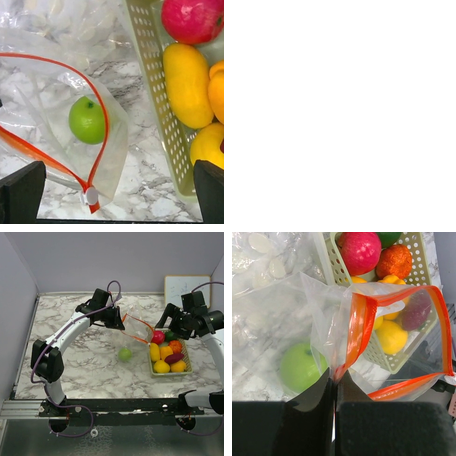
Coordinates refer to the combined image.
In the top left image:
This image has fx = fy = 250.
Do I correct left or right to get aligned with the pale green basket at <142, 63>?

right

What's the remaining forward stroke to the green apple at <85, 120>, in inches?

7.3

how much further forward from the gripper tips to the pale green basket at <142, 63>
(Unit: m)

0.186

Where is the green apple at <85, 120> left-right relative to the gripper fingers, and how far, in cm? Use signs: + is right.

-6.0

